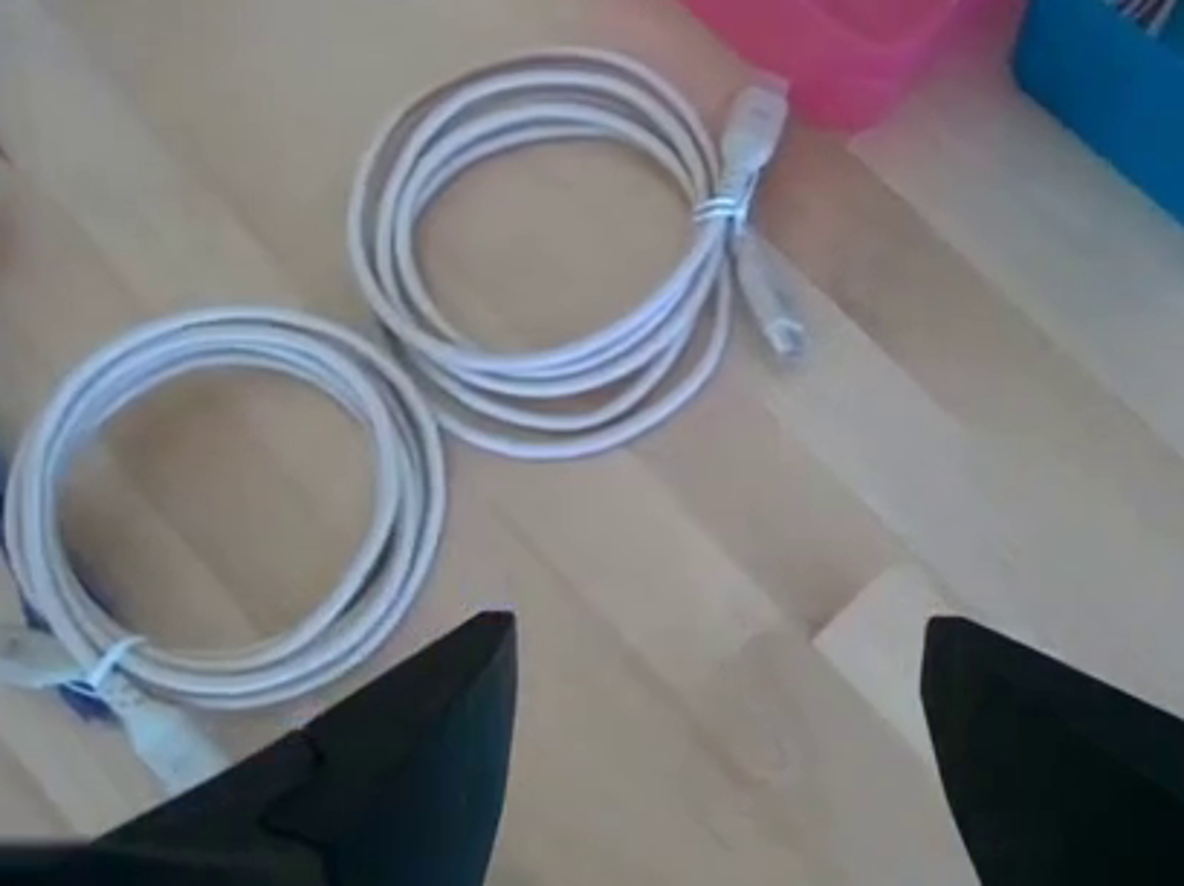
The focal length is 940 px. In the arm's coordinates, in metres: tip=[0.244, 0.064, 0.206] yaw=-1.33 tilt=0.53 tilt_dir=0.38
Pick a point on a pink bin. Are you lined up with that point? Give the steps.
Pink bin: at (809, 39)
Spot straight below the gripper: (722, 651)
Gap right in the picture ≈ 0.031 m
Gap up in the picture ≈ 0.206 m
Picture right, in the arm's axes = (cos(yaw), sin(yaw)) = (cos(-1.33), sin(-1.33)) = (0.238, -0.971)
Picture up, in the arm's axes = (-sin(yaw), cos(yaw)) = (0.971, 0.238)
Move = gap right × picture right + gap up × picture up = 0.031 × (0.238, -0.971) + 0.206 × (0.971, 0.238) = (0.207, 0.019) m
Target = tip + move = (0.244, 0.064) + (0.207, 0.019) = (0.451, 0.083) m
Distance to move = √(0.207² + 0.019²) = 0.208 m
Lined up (within 0.02 m)? 0.208 ≥ 0.02, so no
